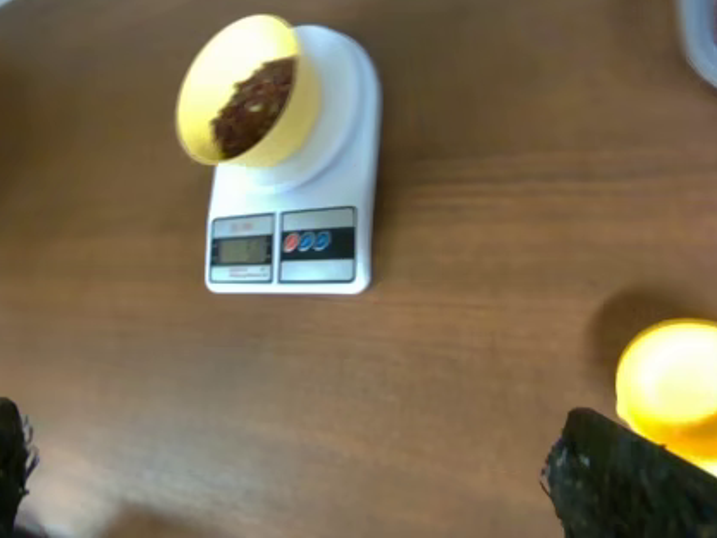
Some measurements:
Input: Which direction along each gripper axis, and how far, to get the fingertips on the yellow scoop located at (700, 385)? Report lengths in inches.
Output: 7.9 inches right, 4.5 inches down and 5.8 inches forward
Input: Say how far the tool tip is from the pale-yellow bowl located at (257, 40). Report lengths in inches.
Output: 15.6 inches
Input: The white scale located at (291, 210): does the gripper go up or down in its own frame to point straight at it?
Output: Down
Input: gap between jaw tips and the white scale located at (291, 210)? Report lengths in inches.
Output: 13.7 inches
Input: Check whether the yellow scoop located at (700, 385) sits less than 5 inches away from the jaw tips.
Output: Nope
